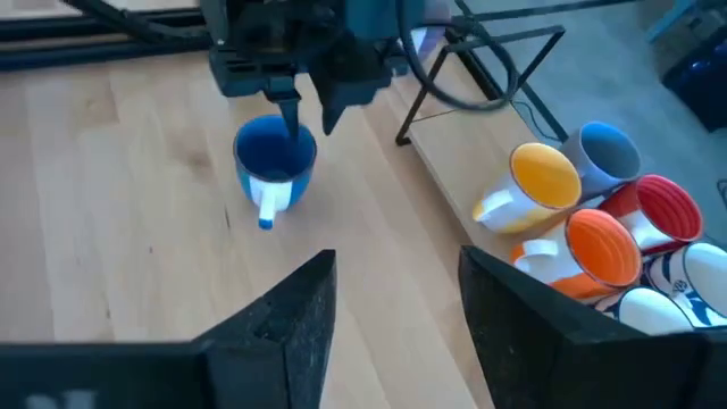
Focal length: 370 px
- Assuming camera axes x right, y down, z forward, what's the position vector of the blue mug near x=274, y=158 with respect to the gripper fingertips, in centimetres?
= [-11.1, -7.1, 30.9]
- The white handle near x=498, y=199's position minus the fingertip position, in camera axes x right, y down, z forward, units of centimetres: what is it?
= [13.4, -2.5, 28.6]
